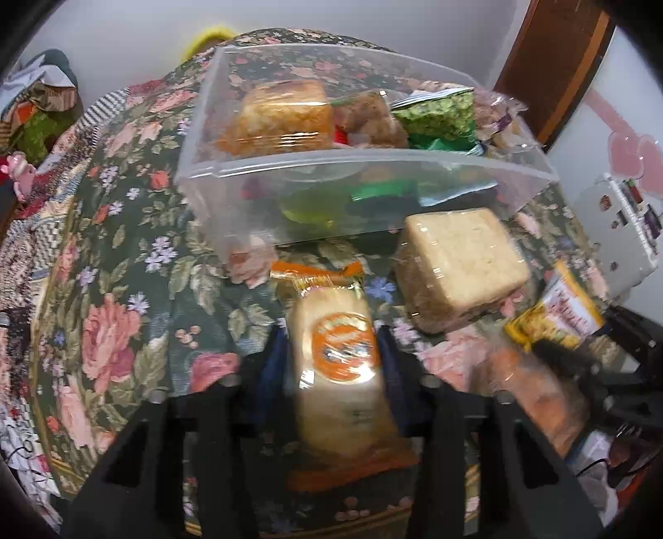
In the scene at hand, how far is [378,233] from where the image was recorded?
0.537 ft

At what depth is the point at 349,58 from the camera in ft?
0.552

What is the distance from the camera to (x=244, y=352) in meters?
0.116

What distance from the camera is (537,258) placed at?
179mm

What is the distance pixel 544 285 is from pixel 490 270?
11.0 centimetres

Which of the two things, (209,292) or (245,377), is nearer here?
(245,377)

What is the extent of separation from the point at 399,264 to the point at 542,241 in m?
0.185

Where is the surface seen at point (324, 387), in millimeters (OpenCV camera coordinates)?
(-3, 45, 89)

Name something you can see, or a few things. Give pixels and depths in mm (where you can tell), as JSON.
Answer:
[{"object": "orange-and-white snack packet", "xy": [339, 365], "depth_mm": 94}, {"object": "green packet", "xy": [435, 112], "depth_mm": 119}, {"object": "clear plastic bin", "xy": [364, 166]}, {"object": "wrapped cracker block", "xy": [281, 116], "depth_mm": 103}]

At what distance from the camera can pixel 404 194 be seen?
0.426 ft

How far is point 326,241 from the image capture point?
6.06 inches

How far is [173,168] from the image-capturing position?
167 millimetres

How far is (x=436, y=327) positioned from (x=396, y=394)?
0.186 feet

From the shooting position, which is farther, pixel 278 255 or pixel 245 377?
pixel 278 255

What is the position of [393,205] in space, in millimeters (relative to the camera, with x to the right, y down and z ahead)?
(34, -35, 139)

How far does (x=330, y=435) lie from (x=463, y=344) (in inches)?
3.65

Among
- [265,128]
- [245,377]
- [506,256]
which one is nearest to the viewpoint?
[245,377]

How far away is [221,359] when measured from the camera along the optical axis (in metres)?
0.111
